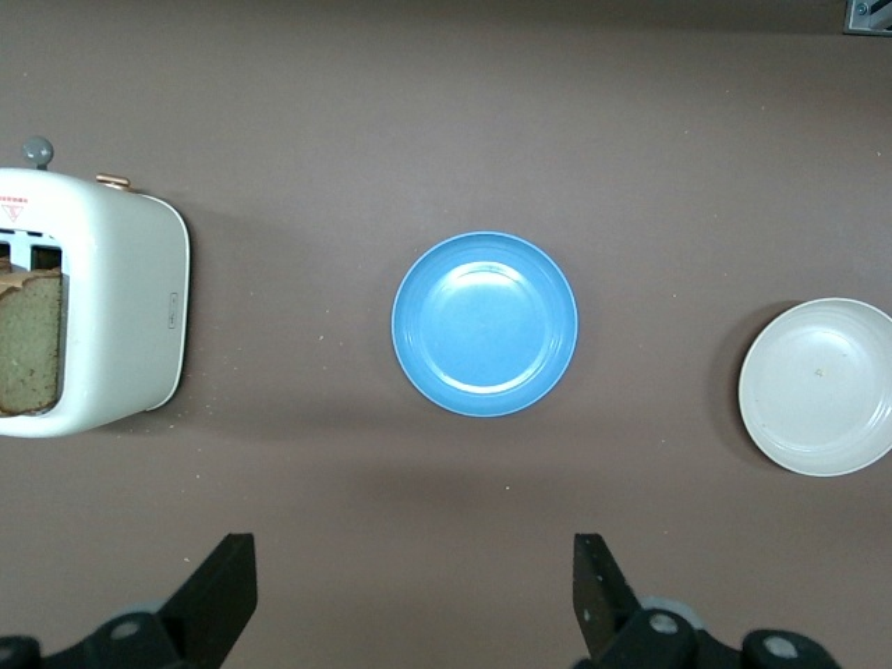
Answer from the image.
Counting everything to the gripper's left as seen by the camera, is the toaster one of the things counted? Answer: yes
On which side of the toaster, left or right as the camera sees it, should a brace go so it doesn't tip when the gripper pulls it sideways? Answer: right
